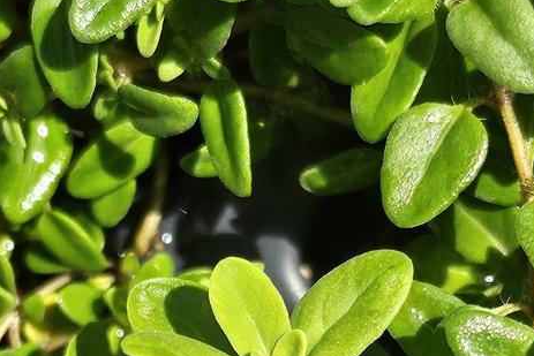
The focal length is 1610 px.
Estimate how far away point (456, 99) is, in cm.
10.5
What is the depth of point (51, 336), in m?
0.123
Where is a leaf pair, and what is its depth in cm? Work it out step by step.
Position in the image: (268, 325)
Endpoints: (122, 346), (397, 309)
Size in pixels = sqrt((397 - 122)^2 + (346 - 309)^2) = 277 px
Real size ≈ 1.6 cm
Depth = focal length * real size / size in pixels = 1610 * 1.6 / 277 = 9.3 cm
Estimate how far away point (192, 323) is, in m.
0.102
